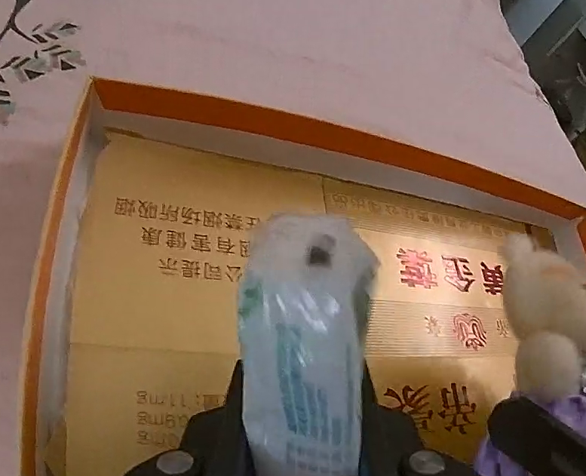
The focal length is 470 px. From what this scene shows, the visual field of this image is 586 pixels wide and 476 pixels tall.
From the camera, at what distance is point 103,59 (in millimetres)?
208

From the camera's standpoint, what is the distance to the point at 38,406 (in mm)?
108

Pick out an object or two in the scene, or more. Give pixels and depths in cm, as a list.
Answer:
- tissue pack (303, 354): 7.4 cm
- orange box (311, 124): 19.0 cm

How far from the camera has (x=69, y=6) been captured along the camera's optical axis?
8.68 inches

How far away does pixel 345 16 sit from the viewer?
1.057 feet

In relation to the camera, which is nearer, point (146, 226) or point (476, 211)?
point (146, 226)

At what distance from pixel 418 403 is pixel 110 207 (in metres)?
0.14

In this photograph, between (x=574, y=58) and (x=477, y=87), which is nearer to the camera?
(x=477, y=87)

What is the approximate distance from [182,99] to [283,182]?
0.06 m

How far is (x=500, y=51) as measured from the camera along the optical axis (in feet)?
1.43

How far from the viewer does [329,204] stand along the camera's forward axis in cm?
20.9

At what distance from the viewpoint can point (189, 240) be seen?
0.17m

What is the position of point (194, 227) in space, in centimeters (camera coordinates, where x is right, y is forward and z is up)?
(-3.8, 17.6, 0.4)

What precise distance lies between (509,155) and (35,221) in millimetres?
315

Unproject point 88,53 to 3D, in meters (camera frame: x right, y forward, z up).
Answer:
(-0.104, 0.206, 0.094)

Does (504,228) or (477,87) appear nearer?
(504,228)

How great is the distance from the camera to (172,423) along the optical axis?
0.14 m

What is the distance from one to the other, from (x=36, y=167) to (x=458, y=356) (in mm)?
198
